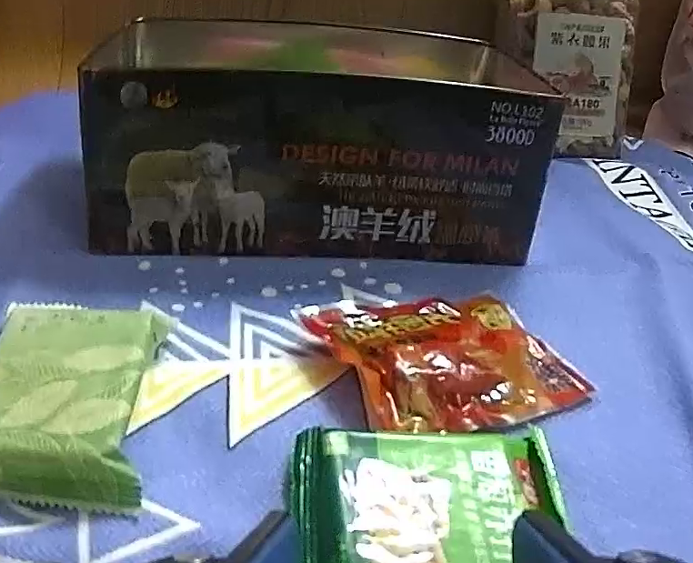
As far as I can tell, the surface at x=90, y=540 is 0.16 m from the camera.
When the nut jar seen at x=565, y=42 and the dark green snack packet seen at x=424, y=517 are compared by camera distance, the farther is the nut jar.
The range from the camera to the open dark tin box seen at x=308, y=178 is 0.28 m.
The distance of the open dark tin box seen at x=308, y=178 from the light green packet seen at x=52, y=406 is about 0.14 m.
In the depth comparison of the light green packet seen at x=52, y=406 and the red packet seen at x=453, y=368, the closer one is the light green packet.
The real-world distance between the dark green snack packet seen at x=424, y=517 and the nut jar seen at x=565, y=42 is approximately 0.37 m.
